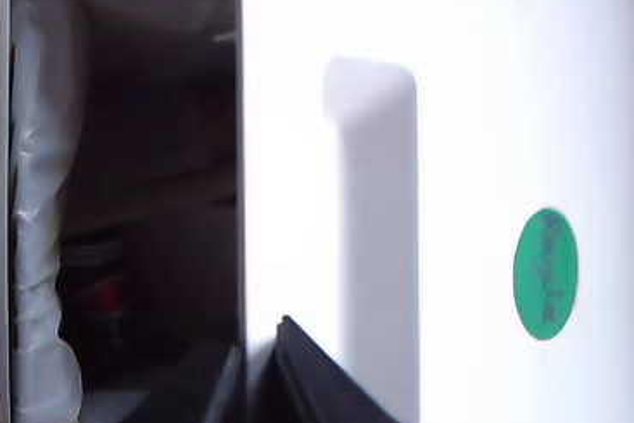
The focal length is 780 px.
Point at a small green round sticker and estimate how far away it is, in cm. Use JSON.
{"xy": [543, 275], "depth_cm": 21.1}
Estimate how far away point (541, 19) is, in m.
0.21
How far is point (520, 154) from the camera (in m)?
0.20
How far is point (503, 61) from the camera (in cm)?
19.7
